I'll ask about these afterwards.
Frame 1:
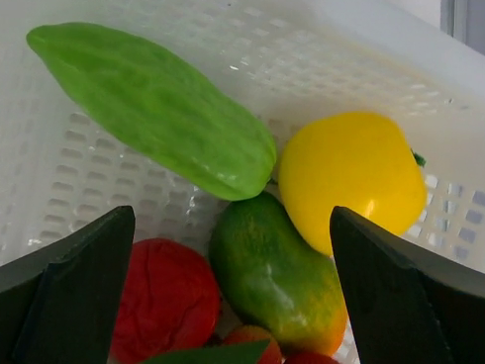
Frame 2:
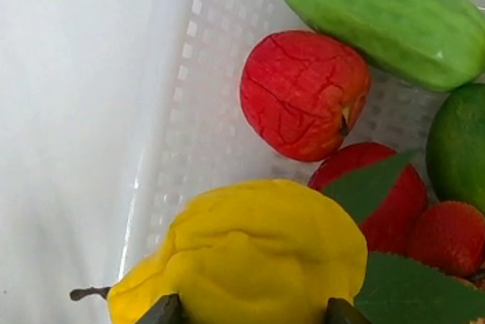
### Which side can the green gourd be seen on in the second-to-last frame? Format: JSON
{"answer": "left"}

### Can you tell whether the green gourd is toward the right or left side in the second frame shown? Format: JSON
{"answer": "right"}

